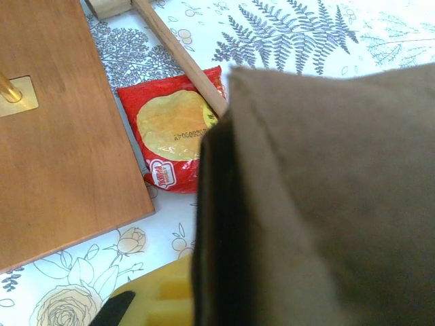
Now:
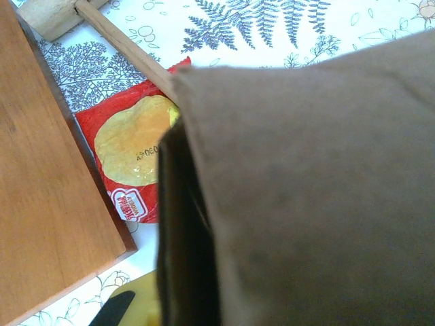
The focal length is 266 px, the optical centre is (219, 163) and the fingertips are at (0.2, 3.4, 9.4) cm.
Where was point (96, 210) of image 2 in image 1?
[132, 173]
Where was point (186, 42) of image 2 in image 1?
[217, 53]
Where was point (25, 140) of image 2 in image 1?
[73, 102]
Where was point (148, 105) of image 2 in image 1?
[185, 98]
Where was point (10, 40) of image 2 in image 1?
[68, 10]
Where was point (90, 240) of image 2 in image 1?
[123, 197]
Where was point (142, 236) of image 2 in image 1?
[160, 202]
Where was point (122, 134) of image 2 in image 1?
[162, 116]
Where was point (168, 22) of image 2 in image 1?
[204, 32]
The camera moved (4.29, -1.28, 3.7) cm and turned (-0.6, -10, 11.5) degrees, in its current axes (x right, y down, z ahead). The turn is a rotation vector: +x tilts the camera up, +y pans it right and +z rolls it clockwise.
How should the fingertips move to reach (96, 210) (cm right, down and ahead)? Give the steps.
Match in image 1: (132, 173)
Lens distortion: small
With the camera's turn undone = (132, 173) rotated by (0.6, 10, -11.5) degrees = (184, 182)
Shift in x = 184 − 96 = 88 px
Pixels from centre = 184 − 219 = -35 px
Depth = (focal length × move right − pixels from centre × move ahead) / shift = (266 × 4.29 − (-35) × 3.7) / 88 = (1141.14 − (-129.5)) / 88 = 1270.64 / 88 = 14.4 cm
Right of the camera = (x − centre x) × depth / focal length = (96 − 219) × 14.4 / 266 = -6.7 cm
Down from the camera = (y − centre y) × depth / focal length = (210 − 163) × 14.4 / 266 = 2.5 cm
From the fingertips = (right, down, depth) − fingertips = (-6.7, 2.5, 14.4) − (0.2, 3.4, 9.4) = (-6.9, -0.9, 5.0) cm
Would closing now pinch that exact spot? no
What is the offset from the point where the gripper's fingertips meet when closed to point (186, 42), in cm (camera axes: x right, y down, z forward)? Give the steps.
Match in image 1: (217, 53)
Lens distortion: small
With the camera's turn undone = (217, 53) rotated by (0.6, 10, -11.5) degrees = (241, 47)
Shift in x = 241 − 186 = 55 px
Pixels from centre = 241 − 219 = 22 px
Depth = (focal length × move right − pixels from centre × move ahead) / shift = (266 × 4.29 − 22 × 3.7) / 55 = (1141.14 − 81.4) / 55 = 1059.74 / 55 = 19.3 cm
Right of the camera = (x − centre x) × depth / focal length = (186 − 219) × 19.3 / 266 = -2.4 cm
Down from the camera = (y − centre y) × depth / focal length = (42 − 163) × 19.3 / 266 = -8.8 cm
From the fingertips = (right, down, depth) − fingertips = (-2.4, -8.8, 19.3) − (0.2, 3.4, 9.4) = (-2.6, -12.2, 9.9) cm
Would closing now pinch that exact spot? no
